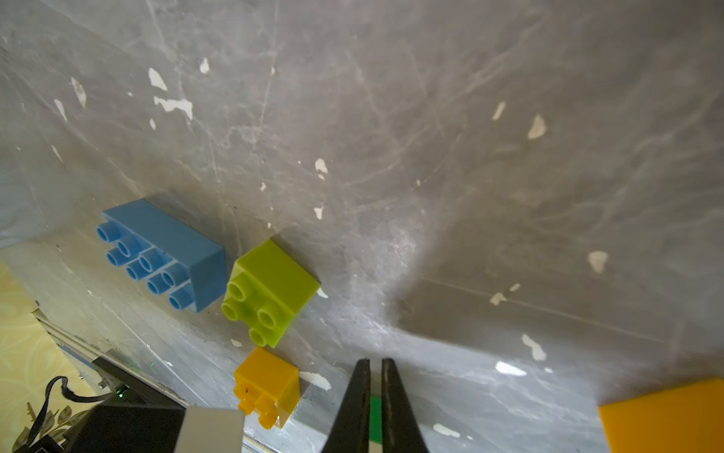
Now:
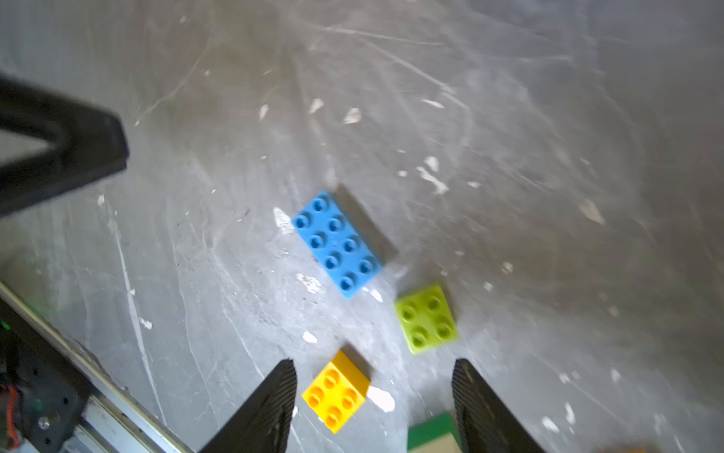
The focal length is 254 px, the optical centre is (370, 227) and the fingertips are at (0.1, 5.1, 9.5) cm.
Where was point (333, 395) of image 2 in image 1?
[254, 402]
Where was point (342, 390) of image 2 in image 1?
[258, 395]
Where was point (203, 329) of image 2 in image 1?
[188, 357]
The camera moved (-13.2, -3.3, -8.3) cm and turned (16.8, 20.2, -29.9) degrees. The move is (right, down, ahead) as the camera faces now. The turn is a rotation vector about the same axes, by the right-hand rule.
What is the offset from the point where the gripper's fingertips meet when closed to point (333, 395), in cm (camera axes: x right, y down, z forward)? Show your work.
Same point in image 1: (254, 402)
Lens distortion: small
Without the rotation = (254, 402) rotated by (-16.8, -20.2, 29.9) degrees = (-134, 468)
Parallax in x = -134 − 333 = -467 px
Pixels from centre = -134 − 370 = -504 px
Depth = (focal length × move right − pixels from centre × move ahead) ÷ parallax = (254 × (-13.2) − (-504) × (-8.3)) ÷ (-467) = (-3352.8 − 4183.2) ÷ (-467) = -7536 ÷ (-467) = 16.1 cm
Right of the camera ≈ -2.3 cm
Down from the camera ≈ 10.0 cm
Offset = (right, down, depth) − fingertips = (-2.3, 10.0, 16.1) − (0.1, 5.1, 9.5) = (-2.4, 4.9, 6.6) cm
Between the fingers? no
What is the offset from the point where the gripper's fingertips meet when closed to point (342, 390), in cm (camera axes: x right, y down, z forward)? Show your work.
Same point in image 1: (258, 395)
Lens distortion: small
Without the rotation = (258, 395) rotated by (-16.8, -20.2, 29.9) degrees = (-110, 455)
Parallax in x = -110 − 342 = -452 px
Pixels from centre = -110 − 370 = -480 px
Depth = (focal length × move right − pixels from centre × move ahead) ÷ parallax = (254 × (-13.2) − (-480) × (-8.3)) ÷ (-452) = (-3352.8 − 3984) ÷ (-452) = -7336.8 ÷ (-452) = 16.2 cm
Right of the camera ≈ -1.8 cm
Down from the camera ≈ 9.8 cm
Offset = (right, down, depth) − fingertips = (-1.8, 9.8, 16.2) − (0.1, 5.1, 9.5) = (-1.9, 4.7, 6.7) cm
Between the fingers? no
